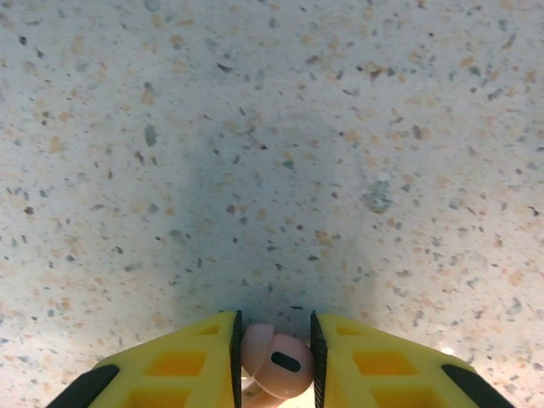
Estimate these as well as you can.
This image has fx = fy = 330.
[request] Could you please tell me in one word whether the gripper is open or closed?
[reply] Closed
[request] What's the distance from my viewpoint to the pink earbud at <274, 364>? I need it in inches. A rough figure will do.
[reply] Around 3 inches
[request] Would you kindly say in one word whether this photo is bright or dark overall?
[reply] Bright
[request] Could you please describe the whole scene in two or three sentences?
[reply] Two yellow gripper fingers with black tips hold a small, rounded pink object that looks like an earbud, with a dark oval mark on it. Behind it is a pale, smooth surface speckled with grey, brown and tan flecks. A soft shadow falls across the middle of the surface, and nothing else is resting on it in view.
